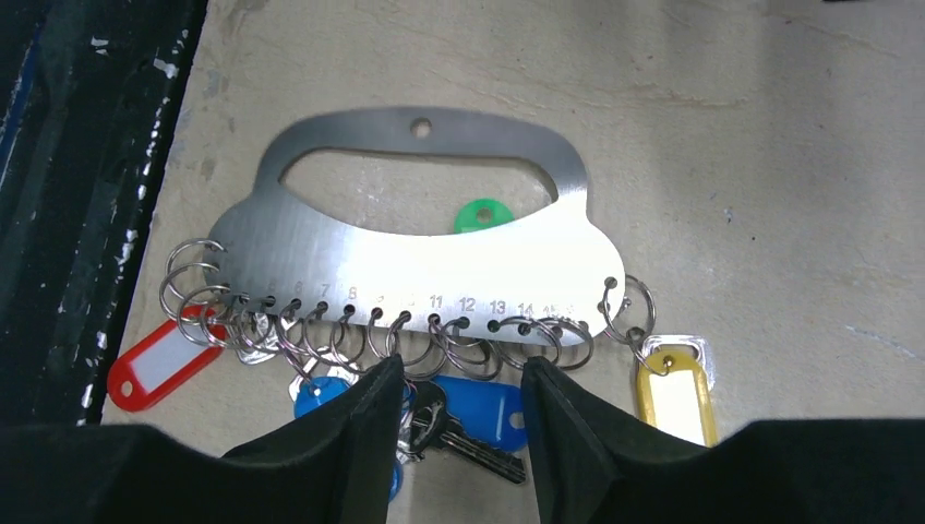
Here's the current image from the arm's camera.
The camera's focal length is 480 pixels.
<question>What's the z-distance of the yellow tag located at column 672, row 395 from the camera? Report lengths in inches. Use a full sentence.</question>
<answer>The camera is separated from the yellow tag located at column 672, row 395 by 6.1 in.</answer>
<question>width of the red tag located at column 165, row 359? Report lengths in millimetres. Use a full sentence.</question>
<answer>The width of the red tag located at column 165, row 359 is 22 mm.</answer>
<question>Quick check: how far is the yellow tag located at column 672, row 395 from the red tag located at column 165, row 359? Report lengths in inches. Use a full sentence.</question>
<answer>The distance from the yellow tag located at column 672, row 395 to the red tag located at column 165, row 359 is 7.1 in.</answer>
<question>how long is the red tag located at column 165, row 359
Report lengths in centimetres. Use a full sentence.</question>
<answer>The estimated length of the red tag located at column 165, row 359 is 3.5 cm.</answer>
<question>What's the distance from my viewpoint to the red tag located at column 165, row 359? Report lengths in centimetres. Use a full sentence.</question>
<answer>The red tag located at column 165, row 359 appears at a camera distance of 17.3 cm.</answer>
